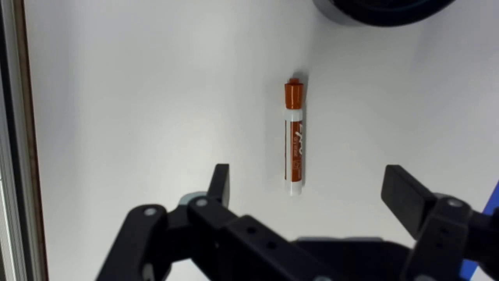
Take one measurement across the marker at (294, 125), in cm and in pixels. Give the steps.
Actual span: about 12.8 cm
Endpoints: (294, 78), (294, 195)
Span in pixels = 195 - 78 = 117 px
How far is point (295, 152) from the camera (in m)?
0.296
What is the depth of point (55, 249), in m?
0.381
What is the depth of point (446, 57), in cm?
26.2
